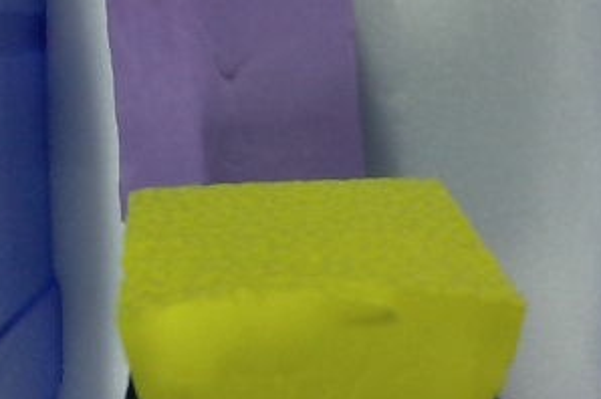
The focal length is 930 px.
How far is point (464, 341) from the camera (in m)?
0.127
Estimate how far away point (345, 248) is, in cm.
13.8
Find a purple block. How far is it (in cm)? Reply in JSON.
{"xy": [236, 91], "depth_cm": 22.2}
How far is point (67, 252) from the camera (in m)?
0.288
